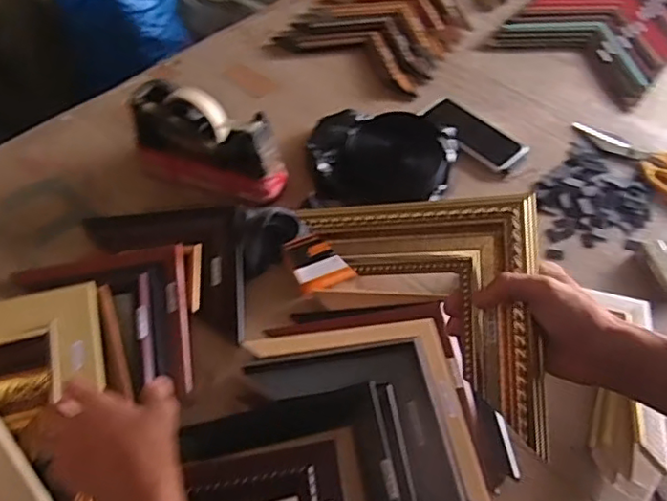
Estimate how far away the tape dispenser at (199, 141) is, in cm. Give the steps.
Edges: (133, 120), (284, 163)
Real size ≈ 20.9 cm
Size in pixels = √((284 − 133)² + (163 − 120)²) = 157 px
Focal length ≈ 590 px
Depth = focal length × real size ÷ size in pixels = 590 × 20.9 ÷ 157 = 78.5 cm
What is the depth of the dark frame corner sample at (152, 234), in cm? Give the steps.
Edges: (82, 225), (239, 225)
Real size ≈ 18.7 cm
Size in pixels = 239 − 82 = 157 px
Depth = focal length × real size ÷ size in pixels = 590 × 18.7 ÷ 157 = 70.3 cm
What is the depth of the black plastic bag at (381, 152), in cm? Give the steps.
Edges: (306, 157), (457, 157)
Real size ≈ 21.5 cm
Size in pixels = 457 − 306 = 151 px
Depth = focal length × real size ÷ size in pixels = 590 × 21.5 ÷ 151 = 84.0 cm
